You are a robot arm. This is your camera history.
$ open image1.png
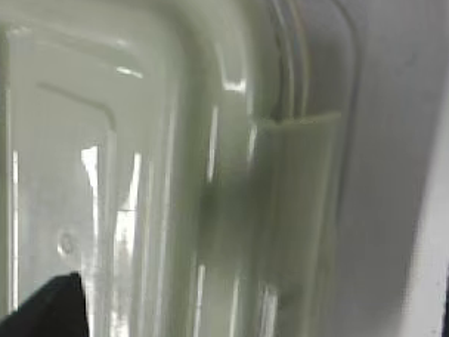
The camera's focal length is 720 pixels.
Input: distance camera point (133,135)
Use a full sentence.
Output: From where the picture was taken, point (133,135) is about 15.1 centimetres away.
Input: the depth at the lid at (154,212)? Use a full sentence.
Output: The distance from the camera to the lid at (154,212) comes out to 15.1 centimetres.
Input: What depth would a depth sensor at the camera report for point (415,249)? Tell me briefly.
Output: From the lens, point (415,249) is about 18.1 centimetres away.
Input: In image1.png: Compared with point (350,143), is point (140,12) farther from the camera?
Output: No
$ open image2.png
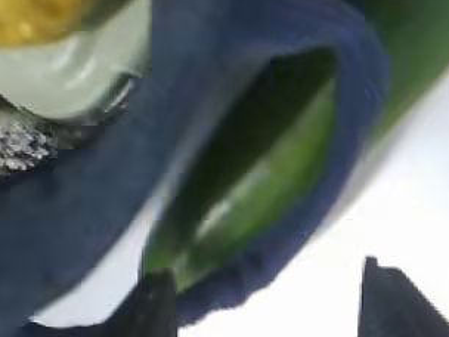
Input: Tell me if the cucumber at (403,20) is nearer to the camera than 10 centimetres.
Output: No
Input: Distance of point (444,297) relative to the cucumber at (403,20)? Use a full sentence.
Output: The cucumber at (403,20) and point (444,297) sit about 10.6 centimetres from each other.
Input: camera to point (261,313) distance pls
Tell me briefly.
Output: Point (261,313) appears at a camera distance of 29.6 centimetres.
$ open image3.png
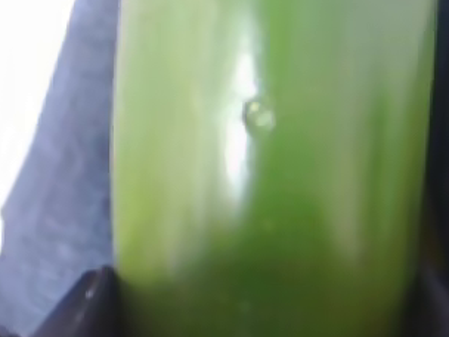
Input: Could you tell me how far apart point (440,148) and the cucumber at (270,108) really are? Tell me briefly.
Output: Straight-line distance, point (440,148) to the cucumber at (270,108): 4.3 centimetres.
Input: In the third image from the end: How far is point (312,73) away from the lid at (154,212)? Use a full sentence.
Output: The estimated distance from the lid at (154,212) to point (312,73) is 4.3 centimetres.
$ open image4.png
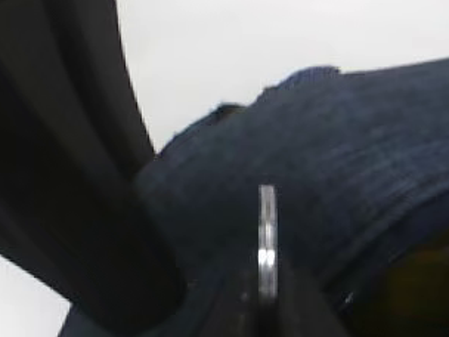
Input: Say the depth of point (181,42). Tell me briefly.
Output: The distance from the camera to point (181,42) is 59.1 centimetres.
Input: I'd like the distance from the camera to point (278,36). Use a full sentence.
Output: From where the picture was taken, point (278,36) is about 60.5 centimetres away.
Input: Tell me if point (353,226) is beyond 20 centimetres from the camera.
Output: No
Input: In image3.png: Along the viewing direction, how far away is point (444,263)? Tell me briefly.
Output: Point (444,263) has a depth from the camera of 12.4 centimetres.
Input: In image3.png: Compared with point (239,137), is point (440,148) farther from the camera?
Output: Yes
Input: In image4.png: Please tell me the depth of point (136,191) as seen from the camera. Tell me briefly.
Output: Point (136,191) is at a depth of 14.0 centimetres.
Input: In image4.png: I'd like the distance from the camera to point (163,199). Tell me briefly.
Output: Point (163,199) sits 13.7 centimetres from the camera.
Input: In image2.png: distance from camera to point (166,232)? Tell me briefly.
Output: Looking through the camera, point (166,232) is about 26.9 centimetres away.
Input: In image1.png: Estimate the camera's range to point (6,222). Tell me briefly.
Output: Looking through the camera, point (6,222) is about 19.5 centimetres away.
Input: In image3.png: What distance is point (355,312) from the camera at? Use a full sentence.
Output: From where the picture was taken, point (355,312) is about 9.9 centimetres away.
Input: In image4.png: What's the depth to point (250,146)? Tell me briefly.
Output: Point (250,146) is at a depth of 13.0 centimetres.
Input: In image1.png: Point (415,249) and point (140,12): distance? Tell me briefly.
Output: Straight-line distance, point (415,249) to point (140,12): 9.1 centimetres.
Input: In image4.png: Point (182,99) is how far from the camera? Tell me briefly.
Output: Along the camera's viewing axis, point (182,99) is 53.5 centimetres out.
